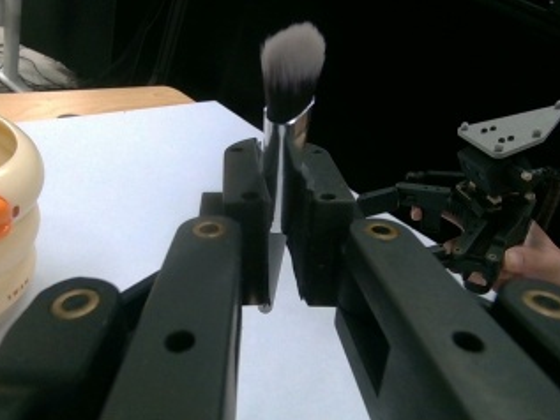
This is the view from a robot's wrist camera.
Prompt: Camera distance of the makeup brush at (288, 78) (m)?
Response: Depth: 0.085 m.

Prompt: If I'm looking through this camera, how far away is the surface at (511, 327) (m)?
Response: I'd estimate 0.064 m.

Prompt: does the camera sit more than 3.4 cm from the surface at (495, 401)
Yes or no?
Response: Yes

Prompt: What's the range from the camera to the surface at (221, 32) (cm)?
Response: It's about 144.0 cm away.

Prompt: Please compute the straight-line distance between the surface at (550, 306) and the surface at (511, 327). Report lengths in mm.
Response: Roughly 8 mm.

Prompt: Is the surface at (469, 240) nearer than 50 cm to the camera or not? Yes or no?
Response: Yes

